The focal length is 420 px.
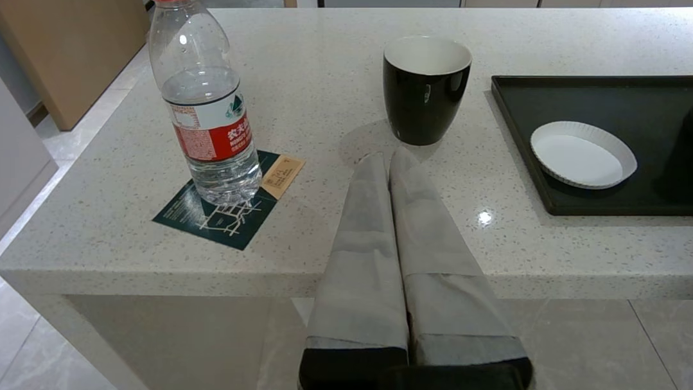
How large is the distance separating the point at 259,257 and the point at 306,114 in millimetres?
230

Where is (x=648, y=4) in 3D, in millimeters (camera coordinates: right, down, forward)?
(1250, -788, 1692)

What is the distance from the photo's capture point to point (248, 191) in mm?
408

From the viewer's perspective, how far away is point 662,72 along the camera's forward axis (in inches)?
23.32

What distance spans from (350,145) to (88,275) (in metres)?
0.290

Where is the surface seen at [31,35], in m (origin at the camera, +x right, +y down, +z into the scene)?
(-1.370, -0.694, 1.802)

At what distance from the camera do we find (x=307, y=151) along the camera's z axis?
473 millimetres

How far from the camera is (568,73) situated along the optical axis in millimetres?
600

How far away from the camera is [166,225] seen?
397 mm

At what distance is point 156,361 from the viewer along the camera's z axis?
545 millimetres

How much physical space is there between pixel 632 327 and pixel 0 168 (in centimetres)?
221.3

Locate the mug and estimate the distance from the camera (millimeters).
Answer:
[426, 87], 411 millimeters

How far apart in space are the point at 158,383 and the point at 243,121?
41.2 cm

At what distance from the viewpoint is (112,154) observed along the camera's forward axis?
0.476m

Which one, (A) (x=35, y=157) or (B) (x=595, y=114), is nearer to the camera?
(B) (x=595, y=114)

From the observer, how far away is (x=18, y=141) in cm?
164.5

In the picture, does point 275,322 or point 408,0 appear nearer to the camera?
point 275,322

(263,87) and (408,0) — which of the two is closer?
(263,87)
